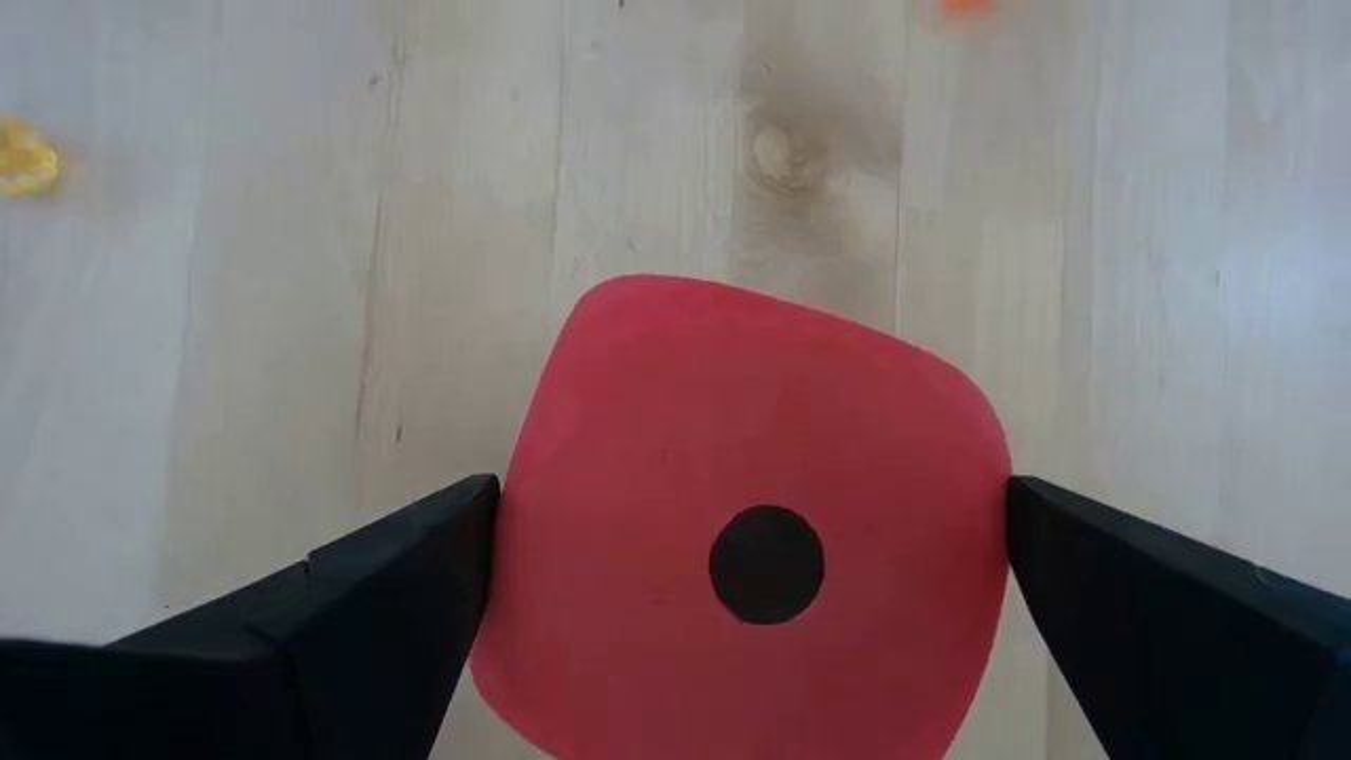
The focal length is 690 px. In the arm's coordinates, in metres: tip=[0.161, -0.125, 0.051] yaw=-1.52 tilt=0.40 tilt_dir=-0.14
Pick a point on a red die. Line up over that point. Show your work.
Red die: pixel (744, 539)
Where the gripper would land: (745, 507)
Gap right in the picture ≈ -0.002 m
Gap up in the picture ≈ -0.003 m
Picture right, in the arm's axes = (cos(yaw), sin(yaw)) = (cos(-1.52), sin(-1.52)) = (0.051, -0.999)
Picture up, in the arm's axes = (-sin(yaw), cos(yaw)) = (0.999, 0.051)
Move = gap right × picture right + gap up × picture up = -0.002 × (0.051, -0.999) + (-0.003) × (0.999, 0.051) = (-0.003, 0.002) m
Target = tip + move = (0.161, -0.125) + (-0.003, 0.002) = (0.158, -0.123) m
Length of the move = √((-0.003)² + 0.002²) = 0.004 m
Lined up to begin with (within 0.02 m)? 0.004 < 0.02, so yes
